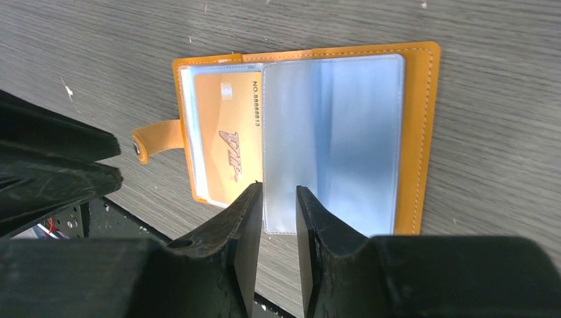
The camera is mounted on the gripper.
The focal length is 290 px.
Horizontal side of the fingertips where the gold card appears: left
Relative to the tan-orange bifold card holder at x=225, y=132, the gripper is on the right.
